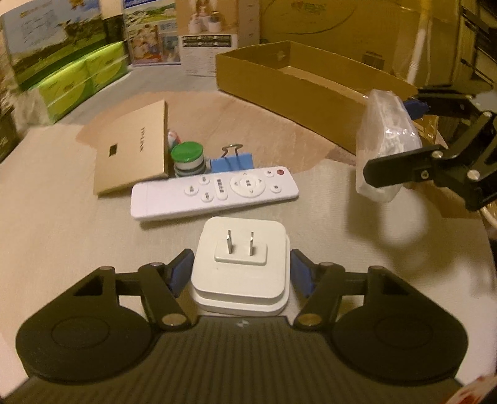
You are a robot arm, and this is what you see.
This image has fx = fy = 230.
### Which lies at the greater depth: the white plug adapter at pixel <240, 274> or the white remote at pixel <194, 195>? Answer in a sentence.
In terms of distance to the camera, between the white plug adapter at pixel <240, 274> and the white remote at pixel <194, 195> the larger belongs to the white remote.

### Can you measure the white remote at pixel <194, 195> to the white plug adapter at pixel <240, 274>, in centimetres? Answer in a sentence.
Taking depth into account, the white remote at pixel <194, 195> and the white plug adapter at pixel <240, 274> are 8.8 centimetres apart.

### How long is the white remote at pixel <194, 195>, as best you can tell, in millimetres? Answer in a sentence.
Lengthwise, the white remote at pixel <194, 195> comes in at around 146 millimetres.

